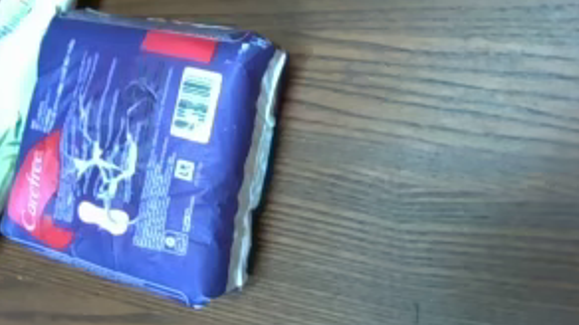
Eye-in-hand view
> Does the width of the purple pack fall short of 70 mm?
nope
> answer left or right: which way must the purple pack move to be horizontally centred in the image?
right
